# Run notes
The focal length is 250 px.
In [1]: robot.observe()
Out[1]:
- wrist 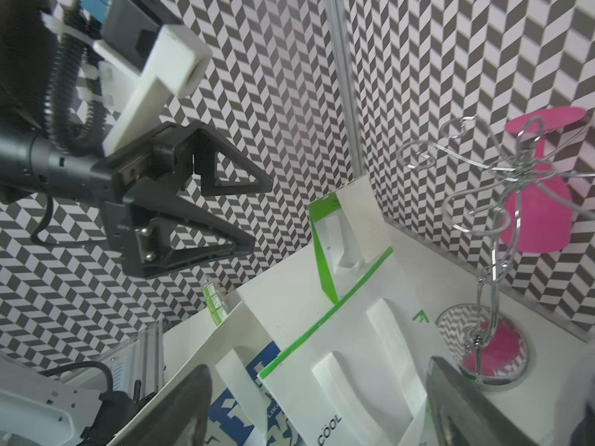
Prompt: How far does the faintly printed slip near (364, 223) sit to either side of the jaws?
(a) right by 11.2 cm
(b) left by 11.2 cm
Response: (a) right by 11.2 cm

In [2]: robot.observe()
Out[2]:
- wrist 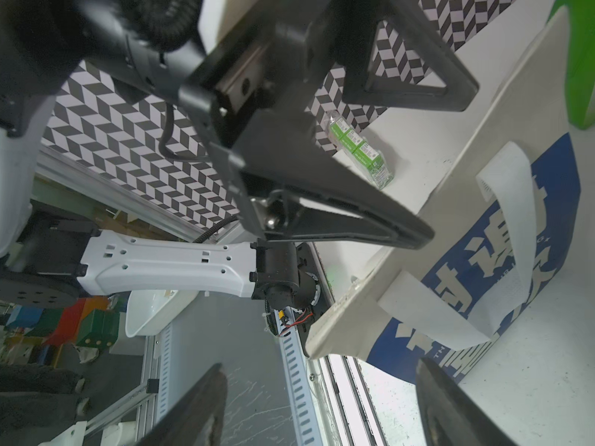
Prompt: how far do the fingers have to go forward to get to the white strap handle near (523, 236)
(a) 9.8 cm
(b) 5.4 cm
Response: (a) 9.8 cm

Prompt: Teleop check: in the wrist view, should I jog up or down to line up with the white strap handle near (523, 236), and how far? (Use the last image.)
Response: Up by 0.6 cm

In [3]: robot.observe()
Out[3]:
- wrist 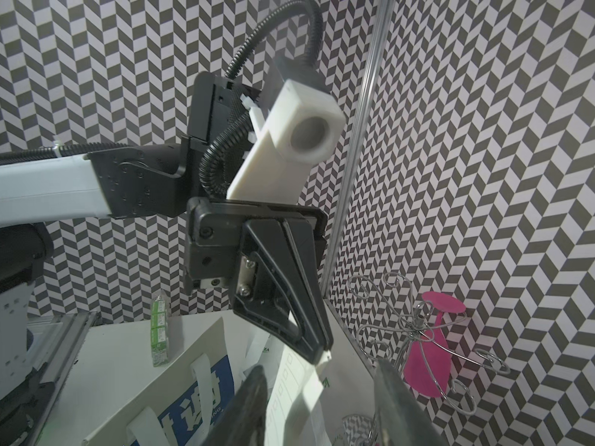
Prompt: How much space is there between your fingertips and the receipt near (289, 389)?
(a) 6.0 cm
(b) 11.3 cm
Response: (a) 6.0 cm

